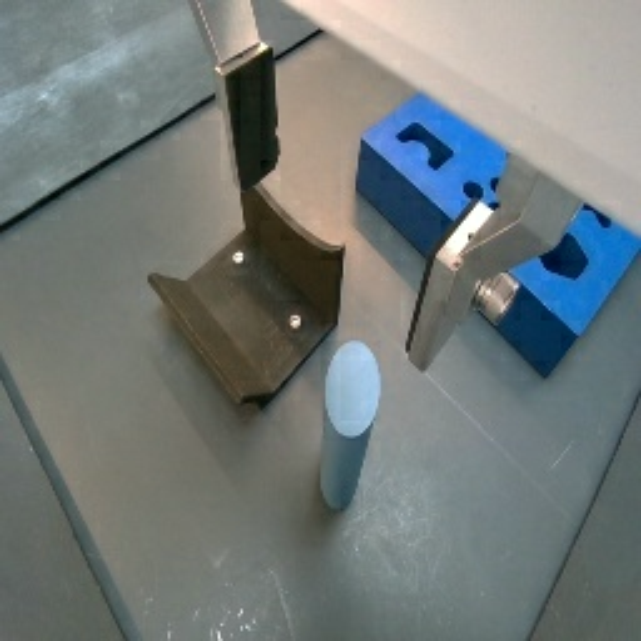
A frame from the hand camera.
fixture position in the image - (254, 304)
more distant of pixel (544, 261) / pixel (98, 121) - pixel (98, 121)
